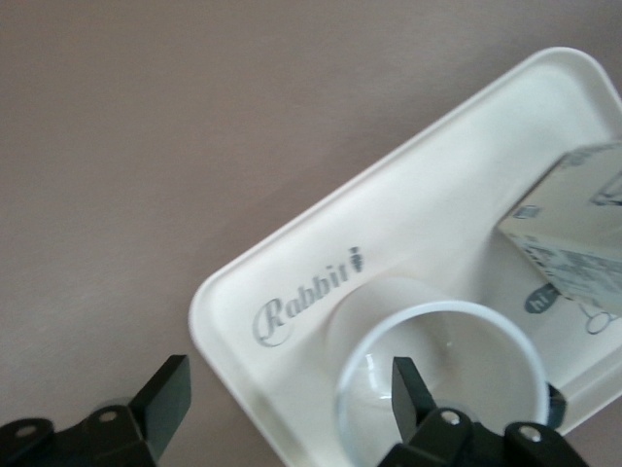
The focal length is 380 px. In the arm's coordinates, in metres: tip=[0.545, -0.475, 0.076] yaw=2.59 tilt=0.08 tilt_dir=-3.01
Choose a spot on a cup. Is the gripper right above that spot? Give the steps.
Cup: at (442, 376)
Where the gripper would land: (290, 329)
Gap right in the image ≈ 0.100 m
Gap up in the image ≈ -0.035 m
Image right, in the arm's axes = (cos(yaw), sin(yaw)) = (cos(2.59), sin(2.59)) = (-0.852, 0.524)
Image up, in the arm's axes = (-sin(yaw), cos(yaw)) = (-0.524, -0.852)
Move = gap right · image right + gap up · image up = 0.100 · (-0.852, 0.524) + (-0.035) · (-0.524, -0.852) = (-0.067, 0.082) m
New position = tip + move = (0.545, -0.475) + (-0.067, 0.082) = (0.478, -0.393) m
Distance to move = √((-0.067)² + 0.082²) = 0.106 m
Lined up (within 0.02 m)? 0.106 ≥ 0.02, so no
